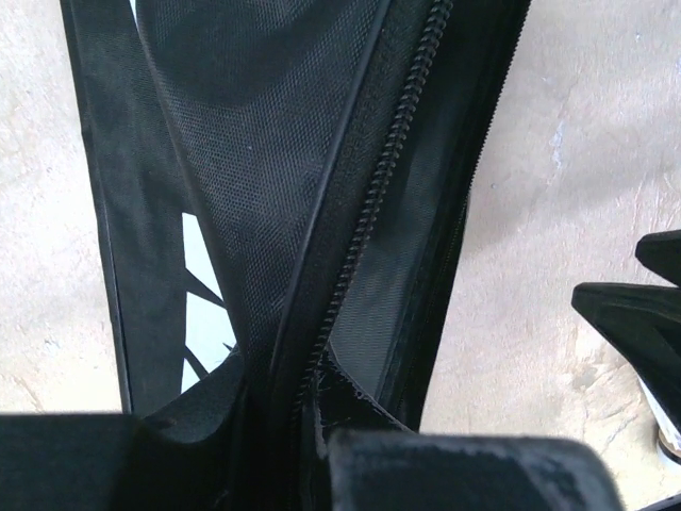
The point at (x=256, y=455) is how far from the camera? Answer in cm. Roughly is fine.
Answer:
9 centimeters
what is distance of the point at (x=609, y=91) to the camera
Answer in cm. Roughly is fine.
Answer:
22 centimeters
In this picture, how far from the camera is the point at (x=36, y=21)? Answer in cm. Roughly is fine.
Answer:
18 centimeters
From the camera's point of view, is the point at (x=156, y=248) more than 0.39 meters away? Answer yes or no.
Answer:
No
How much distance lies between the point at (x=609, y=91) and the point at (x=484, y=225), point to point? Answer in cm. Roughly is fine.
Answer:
8 centimeters
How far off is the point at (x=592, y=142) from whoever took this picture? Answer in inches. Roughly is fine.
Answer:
9 inches
